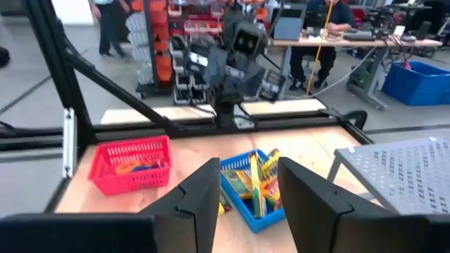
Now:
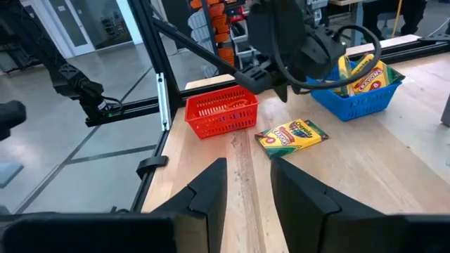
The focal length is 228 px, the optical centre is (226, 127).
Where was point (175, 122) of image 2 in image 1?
[82, 165]
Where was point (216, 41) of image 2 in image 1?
[155, 49]
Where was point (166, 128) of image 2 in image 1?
[68, 175]
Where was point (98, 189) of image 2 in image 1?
out of view
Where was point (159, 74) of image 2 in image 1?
[67, 109]
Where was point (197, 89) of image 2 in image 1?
[114, 127]
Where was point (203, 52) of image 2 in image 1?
[121, 94]
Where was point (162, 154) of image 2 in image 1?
[56, 212]
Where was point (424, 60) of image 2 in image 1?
[319, 130]
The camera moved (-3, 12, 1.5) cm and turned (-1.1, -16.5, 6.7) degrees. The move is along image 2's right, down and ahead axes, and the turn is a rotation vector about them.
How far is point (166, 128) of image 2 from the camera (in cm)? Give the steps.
Same point in image 1: (68, 175)
Lens distortion: small
Corrected for the turn = (68, 175) rotated by (1.1, 16.5, -6.7) degrees = (156, 177)
Shift in y = 177 - 128 = 49 px
Pixels from centre = 177 - 127 = 50 px
Depth = (focal length * move down - pixels from centre * move ahead) / shift = (228 * 12 - 50 * 1.5) / 49 = (2736 - 75) / 49 = 2661 / 49 = 54.3 cm
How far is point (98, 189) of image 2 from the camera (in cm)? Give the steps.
Same point in image 1: out of view, so can't triangulate
Depth ≈ 169.8 cm
